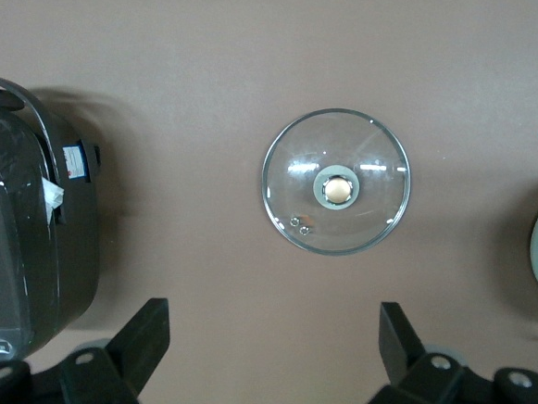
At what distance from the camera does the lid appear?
roughly 52.1 cm
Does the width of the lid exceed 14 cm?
yes
